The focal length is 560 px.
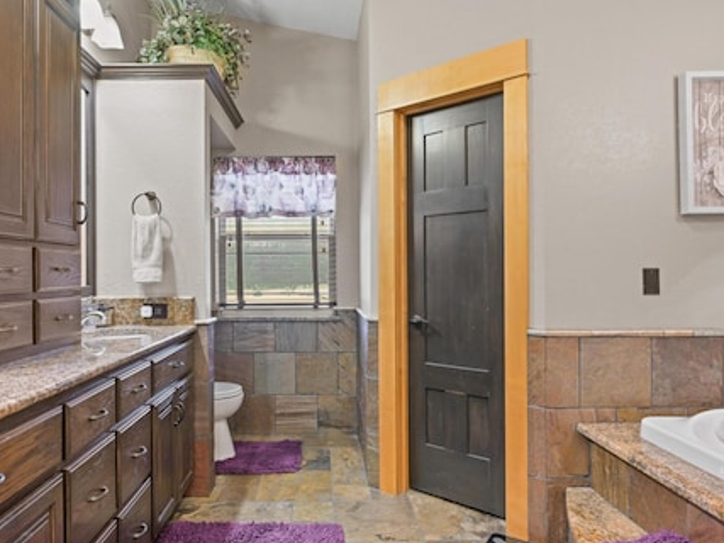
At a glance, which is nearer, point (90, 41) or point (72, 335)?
point (72, 335)

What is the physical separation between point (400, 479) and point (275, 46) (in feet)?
9.93

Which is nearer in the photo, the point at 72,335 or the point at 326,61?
the point at 72,335

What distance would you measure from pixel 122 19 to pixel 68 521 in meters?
2.98

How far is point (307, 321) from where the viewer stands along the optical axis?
12.8 feet

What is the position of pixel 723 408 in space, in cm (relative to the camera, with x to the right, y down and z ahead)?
(151, 57, 249)

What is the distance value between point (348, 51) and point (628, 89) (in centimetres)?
215

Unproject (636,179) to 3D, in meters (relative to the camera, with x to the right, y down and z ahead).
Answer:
(1.16, -0.40, 2.49)

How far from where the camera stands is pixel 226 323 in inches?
153

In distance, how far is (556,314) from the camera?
8.13ft

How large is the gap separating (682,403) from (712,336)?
0.31m

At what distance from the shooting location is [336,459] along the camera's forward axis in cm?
349

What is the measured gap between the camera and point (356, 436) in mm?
3874

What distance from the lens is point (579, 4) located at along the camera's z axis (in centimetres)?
248

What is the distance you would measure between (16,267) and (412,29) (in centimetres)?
216

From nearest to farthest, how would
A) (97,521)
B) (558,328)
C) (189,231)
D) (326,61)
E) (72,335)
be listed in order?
(97,521)
(72,335)
(558,328)
(189,231)
(326,61)

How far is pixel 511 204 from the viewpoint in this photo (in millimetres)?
2544

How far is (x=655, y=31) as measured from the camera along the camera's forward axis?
2491mm

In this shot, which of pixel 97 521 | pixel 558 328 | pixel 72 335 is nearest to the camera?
pixel 97 521

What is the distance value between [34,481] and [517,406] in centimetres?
193

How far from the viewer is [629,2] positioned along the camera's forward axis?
249 centimetres

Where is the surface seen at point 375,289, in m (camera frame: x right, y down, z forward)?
(0.07, 0.10, 3.07)
